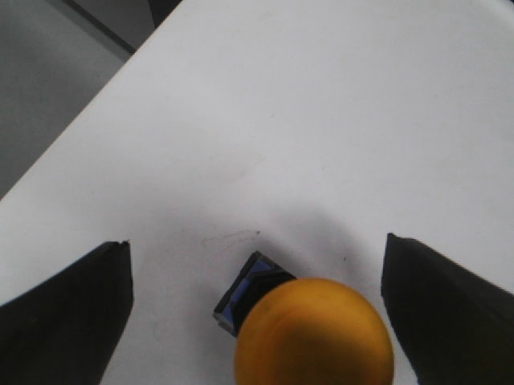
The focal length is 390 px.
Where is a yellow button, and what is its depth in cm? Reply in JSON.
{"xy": [314, 338], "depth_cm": 9.4}
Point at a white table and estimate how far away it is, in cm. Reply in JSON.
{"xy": [322, 120], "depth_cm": 18.5}
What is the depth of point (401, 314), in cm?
10.8
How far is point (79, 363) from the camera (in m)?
0.086
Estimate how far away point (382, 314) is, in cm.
17.6
